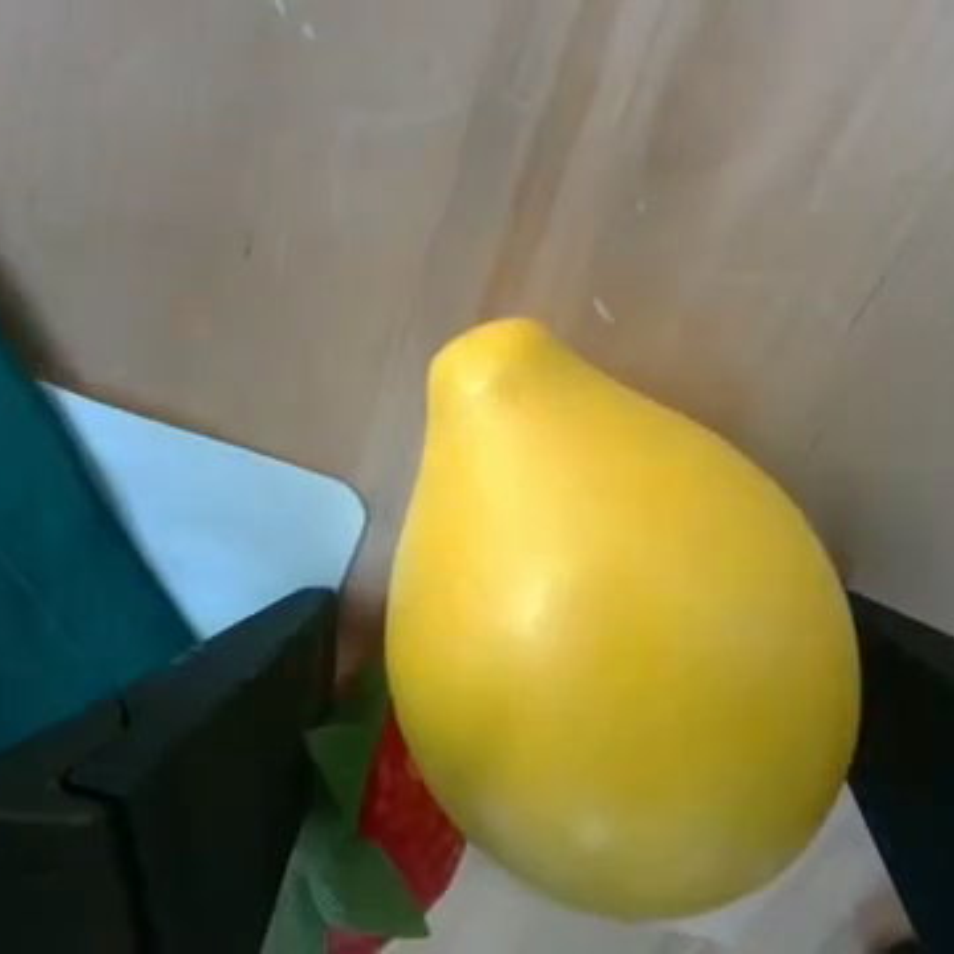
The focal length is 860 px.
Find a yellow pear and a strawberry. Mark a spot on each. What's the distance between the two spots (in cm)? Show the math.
Yellow pear: at (616, 663), depth ≈ 7.5 cm
Strawberry: at (412, 825), depth ≈ 10.4 cm
Offset across the image ≈ 3.3 cm
Depth offset = 10.4 − 7.5 = 2.9 cm
Straight-line distance = √(offset across the image² + depth offset²) = √(3.3² + 2.9²) = 4.4 cm
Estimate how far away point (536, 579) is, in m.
0.077
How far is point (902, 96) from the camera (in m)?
0.079
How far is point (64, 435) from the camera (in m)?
0.099
